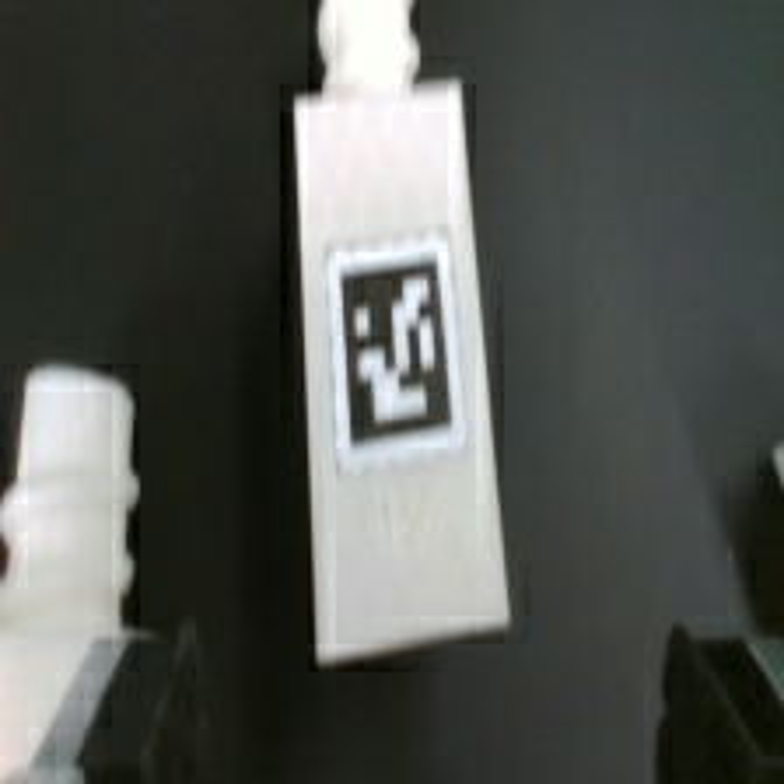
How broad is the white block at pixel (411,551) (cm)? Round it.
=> It's about 3 centimetres across.
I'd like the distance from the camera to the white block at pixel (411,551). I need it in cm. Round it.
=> I'd say 10 centimetres.
